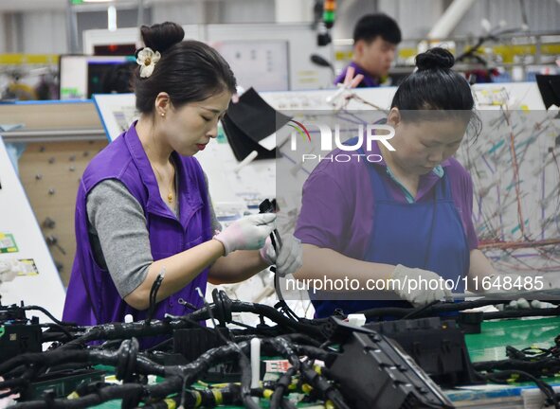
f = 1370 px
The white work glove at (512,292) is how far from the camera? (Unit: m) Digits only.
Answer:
3.46
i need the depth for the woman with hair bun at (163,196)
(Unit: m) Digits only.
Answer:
3.88
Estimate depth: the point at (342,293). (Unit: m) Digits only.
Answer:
3.36
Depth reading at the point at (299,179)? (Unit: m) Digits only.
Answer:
3.41
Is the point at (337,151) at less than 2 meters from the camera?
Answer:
No.
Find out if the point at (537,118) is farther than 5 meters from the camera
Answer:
No.
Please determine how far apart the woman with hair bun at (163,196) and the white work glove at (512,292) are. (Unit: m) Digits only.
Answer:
1.04
